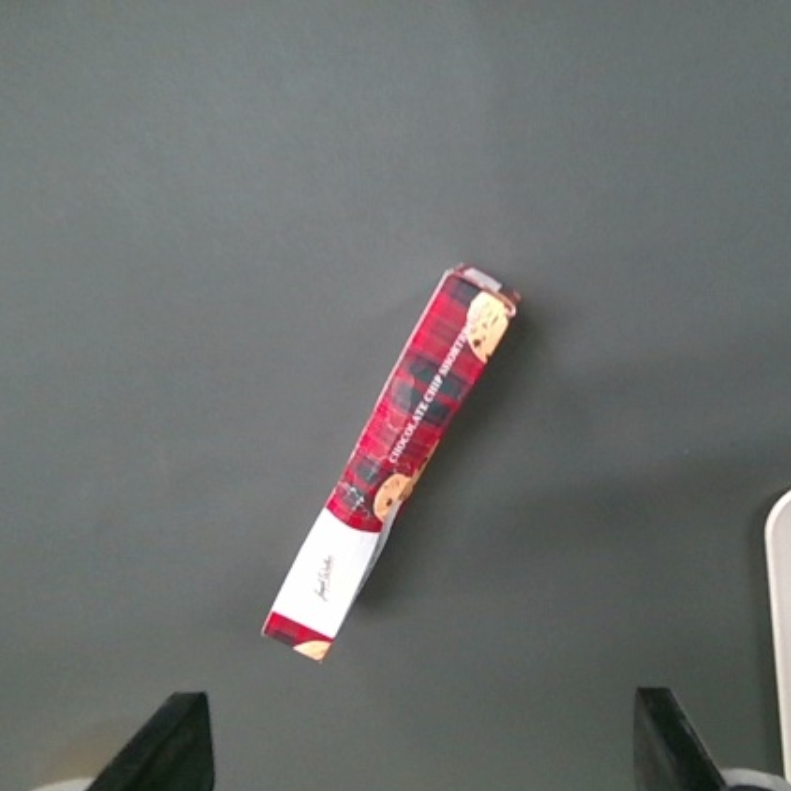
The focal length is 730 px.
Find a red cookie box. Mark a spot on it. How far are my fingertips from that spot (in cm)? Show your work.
Where the fingertips would meet: at (416, 692), depth ≈ 16.3 cm
Red cookie box: at (392, 463), depth ≈ 38.1 cm
Ahead = object depth - fingertip depth = 38.1 - 16.3 = 21.8 cm
Right of the fingertips ≈ -2.9 cm
Down from the fingertips ≈ -5.0 cm
Distance = √(ahead² + right² + down²) = √(21.8² + (-2.9)² + (-5.0)²) = 22.6 cm
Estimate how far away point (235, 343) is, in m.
0.454
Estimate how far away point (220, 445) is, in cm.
47.5
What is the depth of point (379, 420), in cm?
37.7
